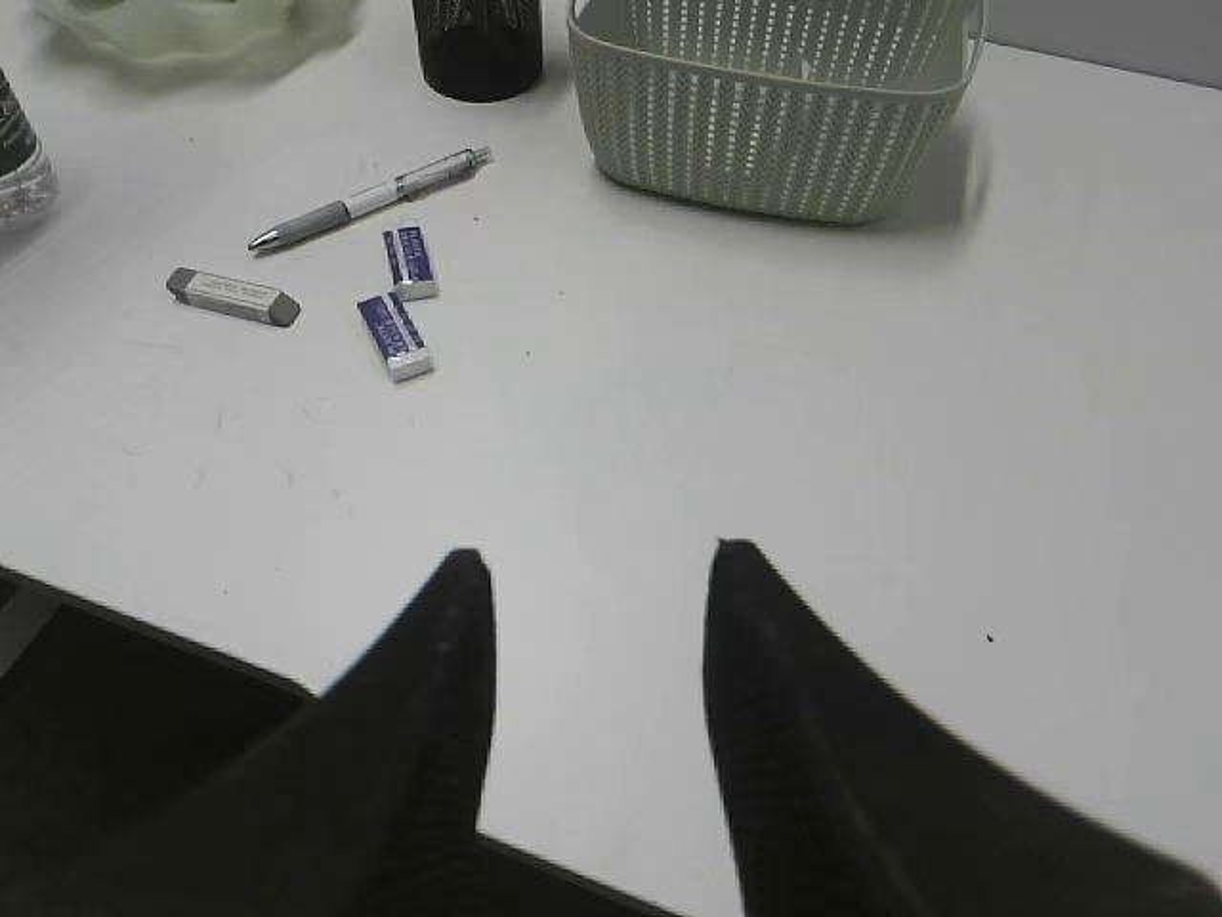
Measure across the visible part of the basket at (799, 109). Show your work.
Real size ≈ 18.8 cm
Edges: (581, 111), (953, 111)
Size in the image = 953 − 581 = 372 px
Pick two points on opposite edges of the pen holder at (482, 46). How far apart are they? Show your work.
Real size ≈ 7.3 cm
Edges: (421, 50), (541, 50)
Size in the image = 541 − 421 = 120 px
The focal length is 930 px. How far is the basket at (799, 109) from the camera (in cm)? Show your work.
Distance = focal length × real size ÷ size in the image = 930 × 18.8 ÷ 372 = 47.0 cm
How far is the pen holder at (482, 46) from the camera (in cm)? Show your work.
Distance = focal length × real size ÷ size in the image = 930 × 7.3 ÷ 120 = 56.6 cm
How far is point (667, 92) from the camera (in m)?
0.47
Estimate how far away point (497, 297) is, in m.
0.48
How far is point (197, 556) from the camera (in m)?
0.38
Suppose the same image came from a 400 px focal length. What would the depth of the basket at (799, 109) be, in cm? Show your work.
Distance = focal length × real size ÷ size in the image = 400 × 18.8 ÷ 372 = 20.2 cm
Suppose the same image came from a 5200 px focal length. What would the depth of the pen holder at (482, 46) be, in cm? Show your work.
Distance = focal length × real size ÷ size in the image = 5200 × 7.3 ÷ 120 = 316.3 cm
